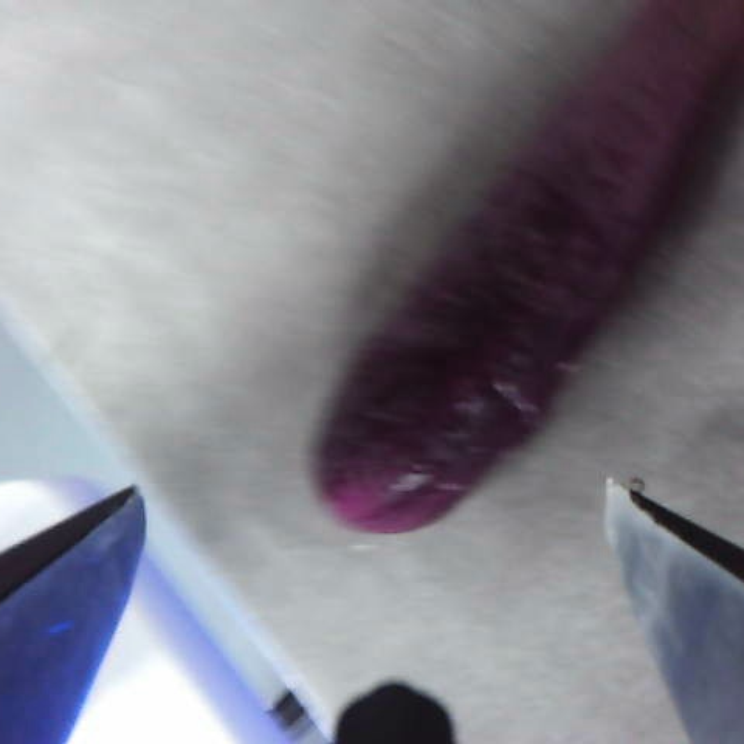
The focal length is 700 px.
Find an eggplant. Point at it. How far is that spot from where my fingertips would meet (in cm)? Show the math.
Where the fingertips would meet: pixel (383, 504), depth ~ 13.4 cm
Eggplant: pixel (453, 383), depth ~ 14.7 cm
Forward = object depth - fingertip depth = 14.7 - 13.4 = 1.3 cm
Right of the fingertips ~ 1.5 cm
Down from the fingertips ~ -2.3 cm
Distance = sqrt(forward**2 + right**2 + down**2) = sqrt(1.3**2 + 1.5**2 + (-2.3)**2) = 3.0 cm
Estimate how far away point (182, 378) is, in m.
0.214
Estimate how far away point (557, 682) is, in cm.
16.9
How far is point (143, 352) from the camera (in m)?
0.220
